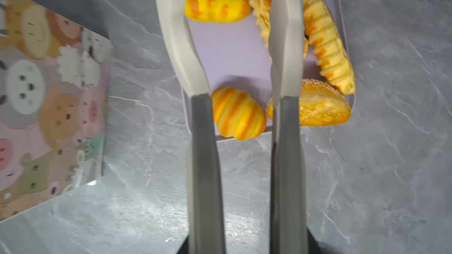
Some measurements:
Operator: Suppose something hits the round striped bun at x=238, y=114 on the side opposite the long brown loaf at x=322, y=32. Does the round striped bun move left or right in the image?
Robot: right
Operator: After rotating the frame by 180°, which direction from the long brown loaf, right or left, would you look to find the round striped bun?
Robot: right
